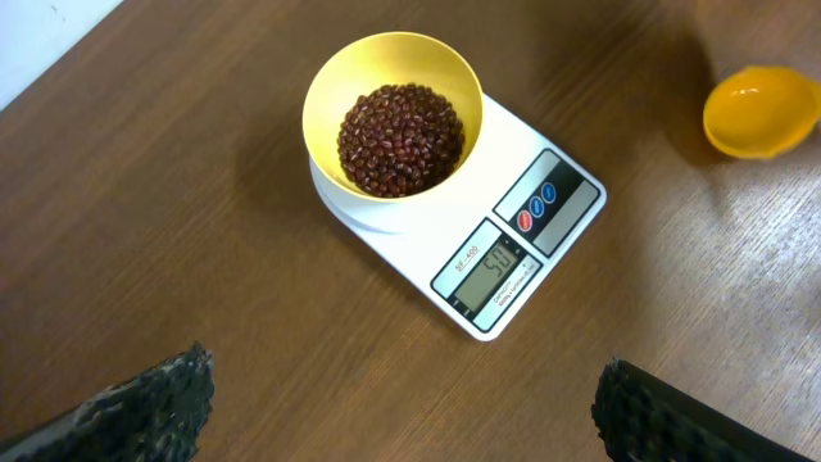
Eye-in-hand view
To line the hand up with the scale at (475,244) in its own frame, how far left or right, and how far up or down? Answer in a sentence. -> To line the gripper up with the scale at (475,244) in its own frame, it should move 1.9 inches to the right and 2.9 inches down.
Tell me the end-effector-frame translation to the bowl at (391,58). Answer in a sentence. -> Your fingertips get to the bowl at (391,58) if you move the hand 0.5 inches to the left, 2.1 inches up and 9.9 inches forward.
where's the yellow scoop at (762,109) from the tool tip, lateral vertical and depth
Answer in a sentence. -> To land the fingertips on the yellow scoop at (762,109), translate the gripper 10.6 inches to the right, 0.7 inches up and 10.0 inches forward.
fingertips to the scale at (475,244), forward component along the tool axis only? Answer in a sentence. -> The fingertips would draw even with the scale after a forward move of 8.1 inches.
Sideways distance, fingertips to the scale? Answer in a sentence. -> Laterally, the scale lies away from the gripper tips by 1.9 inches to the right.
